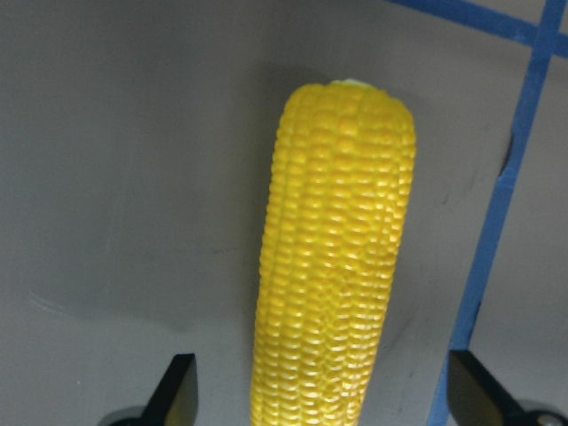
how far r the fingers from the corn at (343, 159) Approximately 0.081 m.
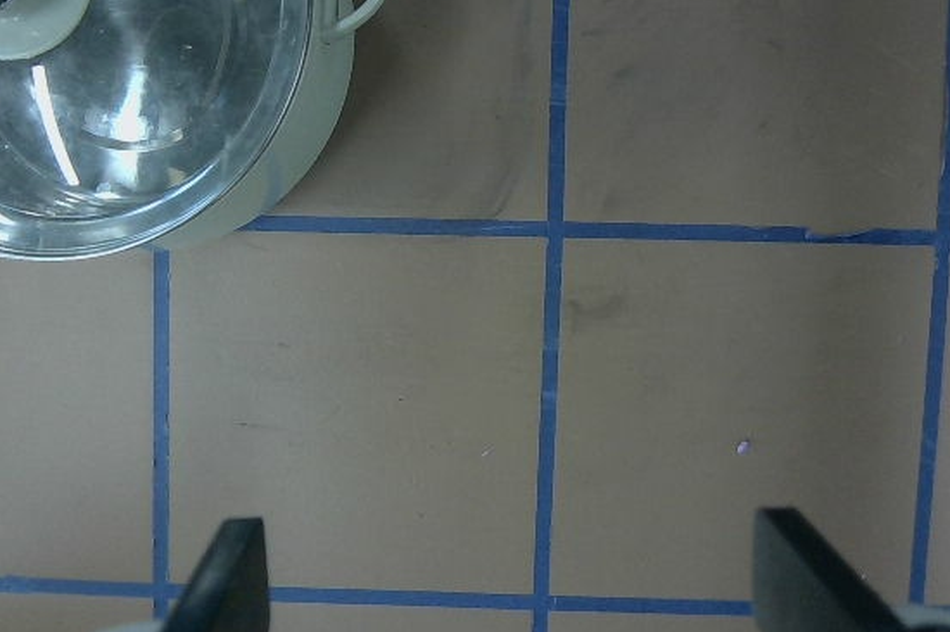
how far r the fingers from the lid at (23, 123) Approximately 0.333 m.
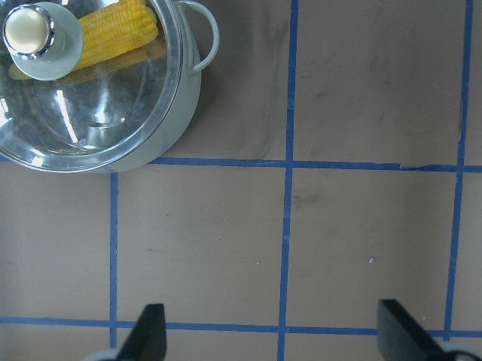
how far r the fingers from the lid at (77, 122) Approximately 0.360 m.
